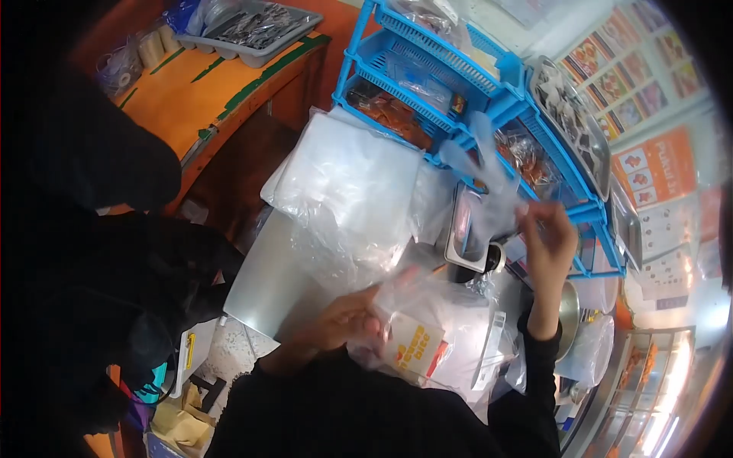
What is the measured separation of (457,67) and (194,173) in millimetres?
611

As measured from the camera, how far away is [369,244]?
461mm

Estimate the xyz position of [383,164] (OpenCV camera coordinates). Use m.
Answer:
(0.009, -0.153, 0.469)

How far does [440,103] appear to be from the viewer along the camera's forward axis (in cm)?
42.2

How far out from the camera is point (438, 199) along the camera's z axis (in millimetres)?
501

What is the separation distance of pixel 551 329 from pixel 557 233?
12.5cm

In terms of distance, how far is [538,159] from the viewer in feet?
1.608

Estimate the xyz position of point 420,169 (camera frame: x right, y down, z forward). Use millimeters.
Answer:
(92, -153, 500)

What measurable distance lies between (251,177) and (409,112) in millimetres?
949

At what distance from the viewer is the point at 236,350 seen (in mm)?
1004

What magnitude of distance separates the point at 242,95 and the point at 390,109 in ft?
1.255

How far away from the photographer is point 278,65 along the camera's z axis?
0.468 metres

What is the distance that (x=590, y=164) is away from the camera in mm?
331

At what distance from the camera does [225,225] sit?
1027 mm

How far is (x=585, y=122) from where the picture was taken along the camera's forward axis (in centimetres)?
31.9

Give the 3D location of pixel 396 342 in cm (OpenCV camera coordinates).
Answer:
(3.1, 17.3, 36.2)
